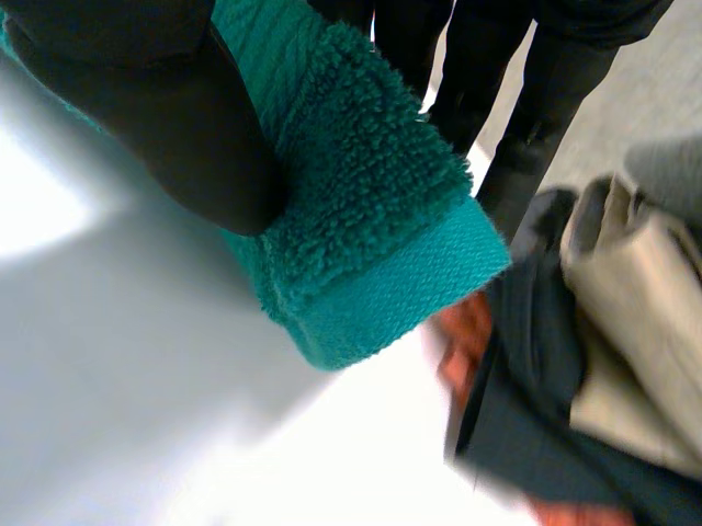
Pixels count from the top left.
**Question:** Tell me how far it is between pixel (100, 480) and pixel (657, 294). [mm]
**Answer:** 188

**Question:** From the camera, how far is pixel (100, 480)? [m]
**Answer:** 0.116

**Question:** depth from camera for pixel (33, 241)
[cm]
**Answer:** 13.6

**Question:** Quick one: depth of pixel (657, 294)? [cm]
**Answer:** 15.4

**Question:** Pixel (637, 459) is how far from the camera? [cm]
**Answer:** 17.8

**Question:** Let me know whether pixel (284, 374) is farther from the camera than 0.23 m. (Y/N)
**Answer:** N

